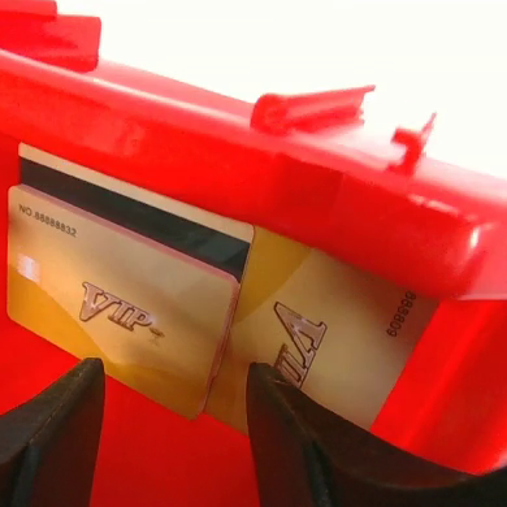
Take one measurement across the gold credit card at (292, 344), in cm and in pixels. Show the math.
True span: about 4.5 cm
Endpoints: (233, 321), (392, 385)
Apparent span = sqrt((392 - 233)^2 + (385 - 321)^2) = 171 px
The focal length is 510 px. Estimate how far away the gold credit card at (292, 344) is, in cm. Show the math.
Distance from the camera = focal length * true span / apparent span = 510 * 4.5 / 171 = 13.4 cm
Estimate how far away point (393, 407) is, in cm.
13.2
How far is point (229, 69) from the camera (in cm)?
24.3
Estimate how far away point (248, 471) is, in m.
0.17
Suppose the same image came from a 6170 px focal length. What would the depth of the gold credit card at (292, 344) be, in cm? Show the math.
Distance from the camera = focal length * true span / apparent span = 6170 * 4.5 / 171 = 162.4 cm
